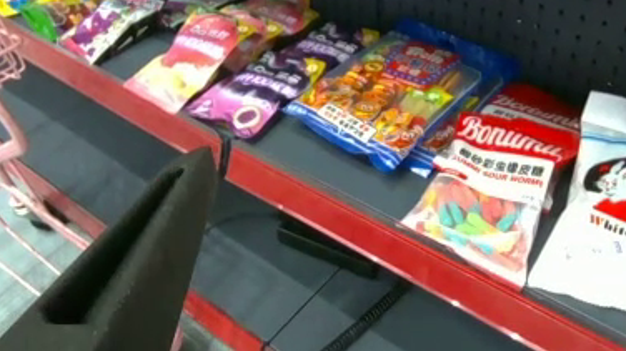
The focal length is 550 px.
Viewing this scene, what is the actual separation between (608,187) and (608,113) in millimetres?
89

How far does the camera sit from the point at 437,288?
51.5cm

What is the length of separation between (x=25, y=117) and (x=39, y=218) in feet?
0.912

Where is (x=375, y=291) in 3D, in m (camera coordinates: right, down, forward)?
(0.115, 0.208, 0.968)

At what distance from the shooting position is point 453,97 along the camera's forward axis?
2.030 feet

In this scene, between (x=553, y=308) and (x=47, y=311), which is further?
(x=553, y=308)

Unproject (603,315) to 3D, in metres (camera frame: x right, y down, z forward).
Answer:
(0.244, 0.118, 0.432)

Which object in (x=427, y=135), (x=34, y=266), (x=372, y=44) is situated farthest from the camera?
(x=34, y=266)

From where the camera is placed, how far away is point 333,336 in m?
0.921

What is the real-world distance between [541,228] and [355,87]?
27.2 cm

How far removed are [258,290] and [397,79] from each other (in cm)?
53.0

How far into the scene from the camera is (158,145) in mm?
1298

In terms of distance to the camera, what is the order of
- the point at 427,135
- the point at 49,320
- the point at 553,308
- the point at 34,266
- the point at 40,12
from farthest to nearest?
the point at 34,266
the point at 40,12
the point at 427,135
the point at 553,308
the point at 49,320

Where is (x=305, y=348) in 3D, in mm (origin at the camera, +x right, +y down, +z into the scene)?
(-8, 289, 916)

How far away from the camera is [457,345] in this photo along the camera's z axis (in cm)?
87.2

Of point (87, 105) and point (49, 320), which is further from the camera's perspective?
point (87, 105)

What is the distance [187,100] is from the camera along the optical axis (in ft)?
2.361

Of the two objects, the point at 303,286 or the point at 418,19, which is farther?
the point at 303,286

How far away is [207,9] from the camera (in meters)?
0.898

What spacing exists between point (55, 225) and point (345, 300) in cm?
65.4

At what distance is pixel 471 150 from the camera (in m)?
0.541

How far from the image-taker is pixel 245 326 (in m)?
0.972
